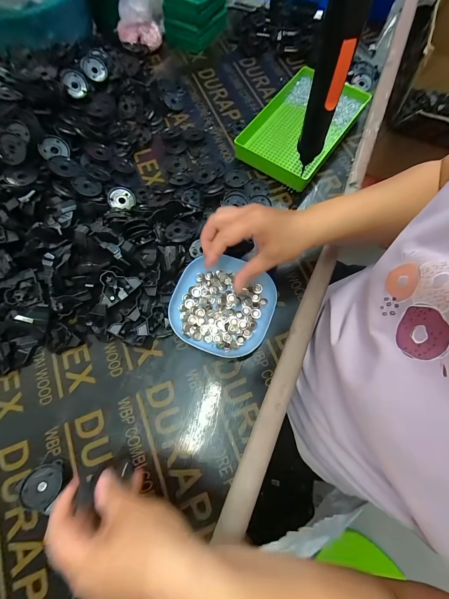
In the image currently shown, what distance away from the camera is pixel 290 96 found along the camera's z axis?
498mm

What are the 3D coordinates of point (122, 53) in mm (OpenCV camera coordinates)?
(-215, -521, 537)

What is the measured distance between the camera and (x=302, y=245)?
299mm

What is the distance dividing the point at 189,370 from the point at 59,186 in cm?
34.9

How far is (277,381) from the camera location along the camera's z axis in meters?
0.342

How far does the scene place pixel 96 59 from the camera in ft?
1.584

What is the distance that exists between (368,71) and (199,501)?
82.1cm

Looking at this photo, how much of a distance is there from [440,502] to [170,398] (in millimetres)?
280

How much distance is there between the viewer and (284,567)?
9.19 inches

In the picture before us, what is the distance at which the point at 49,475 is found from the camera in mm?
303

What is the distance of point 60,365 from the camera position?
36.0 centimetres

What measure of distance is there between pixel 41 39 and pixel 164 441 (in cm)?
75.0

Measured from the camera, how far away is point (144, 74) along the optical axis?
54.2cm

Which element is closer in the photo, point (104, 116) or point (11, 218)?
point (11, 218)

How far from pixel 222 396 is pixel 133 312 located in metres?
0.169

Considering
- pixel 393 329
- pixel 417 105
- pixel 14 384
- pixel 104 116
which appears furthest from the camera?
pixel 417 105

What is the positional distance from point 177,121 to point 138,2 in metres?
0.236

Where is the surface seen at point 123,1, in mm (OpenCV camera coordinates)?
(-198, -584, 497)

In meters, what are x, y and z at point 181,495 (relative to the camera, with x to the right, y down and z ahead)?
(-0.053, 0.240, 0.310)

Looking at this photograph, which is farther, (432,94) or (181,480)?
(432,94)

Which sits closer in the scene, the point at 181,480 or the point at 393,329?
the point at 393,329

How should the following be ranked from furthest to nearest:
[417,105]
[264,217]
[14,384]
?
[417,105] > [14,384] > [264,217]

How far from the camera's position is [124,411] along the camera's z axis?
34.1 cm
